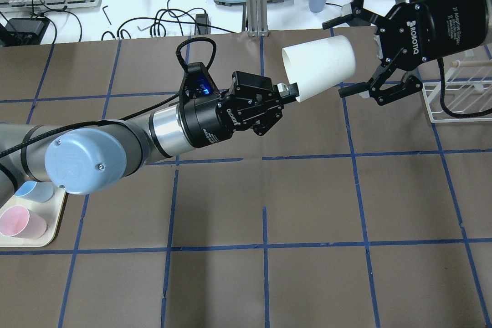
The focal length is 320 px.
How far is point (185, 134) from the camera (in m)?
0.467
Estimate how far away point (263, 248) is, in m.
0.781
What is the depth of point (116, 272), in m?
0.775
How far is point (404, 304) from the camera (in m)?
0.717
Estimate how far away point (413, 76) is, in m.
0.420
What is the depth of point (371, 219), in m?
0.799
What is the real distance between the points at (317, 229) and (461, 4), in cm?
56.3
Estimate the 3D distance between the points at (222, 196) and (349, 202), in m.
0.330
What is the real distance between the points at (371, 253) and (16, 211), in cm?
88.3
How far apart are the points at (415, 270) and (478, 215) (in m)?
0.221
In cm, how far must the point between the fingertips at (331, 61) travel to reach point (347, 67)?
2.6
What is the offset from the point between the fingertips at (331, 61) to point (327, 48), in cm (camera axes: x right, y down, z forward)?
-1.1, -1.0, -2.2
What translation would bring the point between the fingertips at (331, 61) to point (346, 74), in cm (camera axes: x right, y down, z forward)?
1.7, 2.0, -1.1
